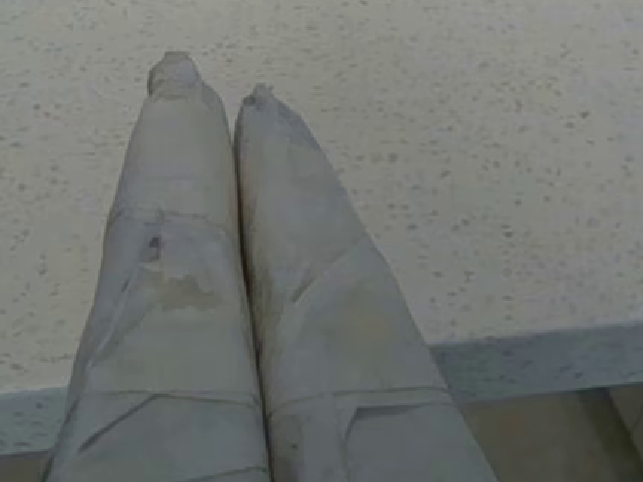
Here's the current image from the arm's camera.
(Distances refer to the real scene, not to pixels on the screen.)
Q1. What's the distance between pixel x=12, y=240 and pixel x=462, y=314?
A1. 165mm

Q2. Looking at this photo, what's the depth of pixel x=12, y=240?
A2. 348mm

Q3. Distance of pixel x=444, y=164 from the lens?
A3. 390mm

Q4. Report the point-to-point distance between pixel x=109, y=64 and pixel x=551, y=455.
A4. 952mm

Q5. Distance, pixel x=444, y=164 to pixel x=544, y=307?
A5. 72mm

